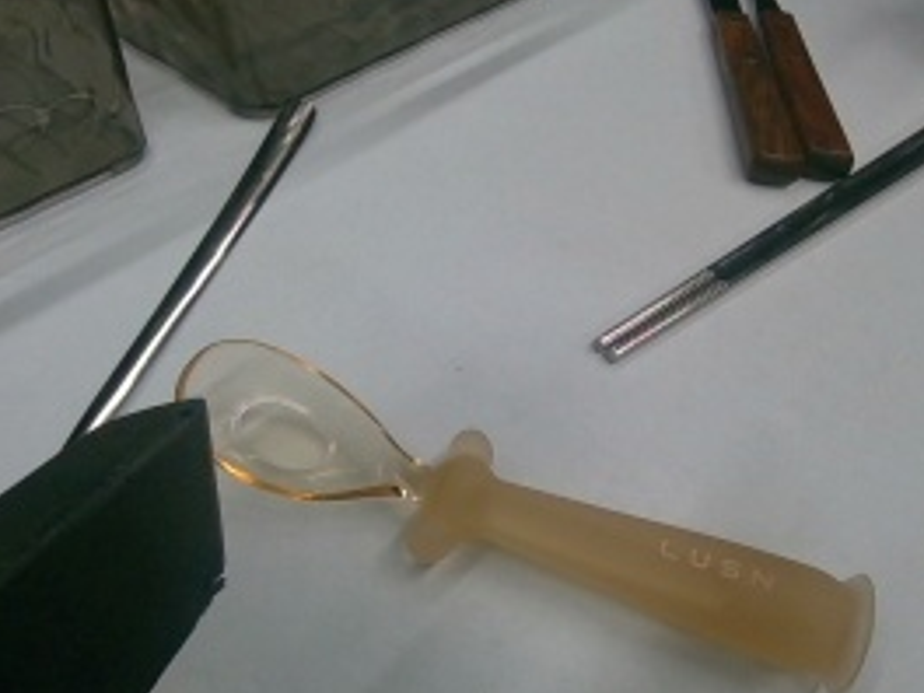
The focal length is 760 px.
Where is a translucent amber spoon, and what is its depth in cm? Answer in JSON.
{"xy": [306, 446], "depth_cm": 15.5}
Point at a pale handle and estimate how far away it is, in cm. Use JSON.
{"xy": [729, 593], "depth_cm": 12.8}
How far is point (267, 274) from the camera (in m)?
0.185
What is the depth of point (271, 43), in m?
0.211
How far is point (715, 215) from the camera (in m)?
0.220
